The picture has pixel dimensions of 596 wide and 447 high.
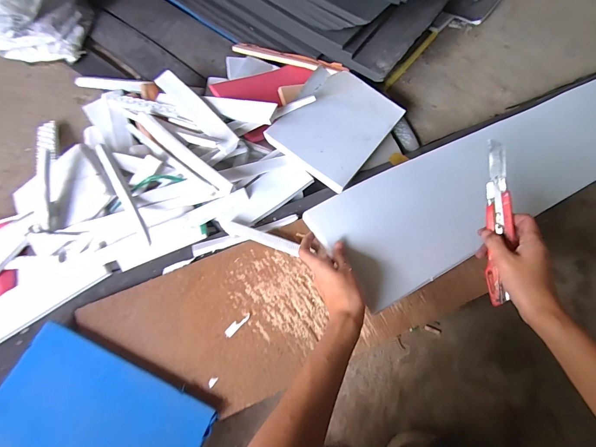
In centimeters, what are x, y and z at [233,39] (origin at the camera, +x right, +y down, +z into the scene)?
(-15.5, -44.0, 77.3)

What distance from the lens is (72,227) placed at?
0.513m

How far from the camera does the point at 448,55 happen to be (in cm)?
75.7

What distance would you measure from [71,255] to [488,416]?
70.5 centimetres

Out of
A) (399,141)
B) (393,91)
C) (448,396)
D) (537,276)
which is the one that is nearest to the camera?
(537,276)

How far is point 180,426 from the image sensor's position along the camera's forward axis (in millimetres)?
422

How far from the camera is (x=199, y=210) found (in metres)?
0.534

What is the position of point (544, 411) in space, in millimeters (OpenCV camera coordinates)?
(376, 286, 494)

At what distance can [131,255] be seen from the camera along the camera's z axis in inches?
20.50

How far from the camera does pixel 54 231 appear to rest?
1.642 ft

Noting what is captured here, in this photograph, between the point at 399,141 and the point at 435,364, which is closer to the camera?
the point at 435,364

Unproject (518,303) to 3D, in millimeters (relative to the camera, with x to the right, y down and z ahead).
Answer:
(232, 84, 341)

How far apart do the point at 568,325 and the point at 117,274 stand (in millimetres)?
588

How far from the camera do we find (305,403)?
0.285 m

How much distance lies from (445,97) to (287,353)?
620 mm

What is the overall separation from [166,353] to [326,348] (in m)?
0.272

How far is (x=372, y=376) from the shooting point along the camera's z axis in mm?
518

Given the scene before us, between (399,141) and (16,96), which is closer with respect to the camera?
(399,141)

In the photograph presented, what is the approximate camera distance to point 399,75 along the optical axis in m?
0.744

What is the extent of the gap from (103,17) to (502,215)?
0.969 metres

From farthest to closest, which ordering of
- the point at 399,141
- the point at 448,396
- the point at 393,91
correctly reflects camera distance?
1. the point at 393,91
2. the point at 399,141
3. the point at 448,396

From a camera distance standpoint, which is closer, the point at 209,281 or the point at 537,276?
the point at 537,276

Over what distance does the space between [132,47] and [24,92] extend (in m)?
0.277
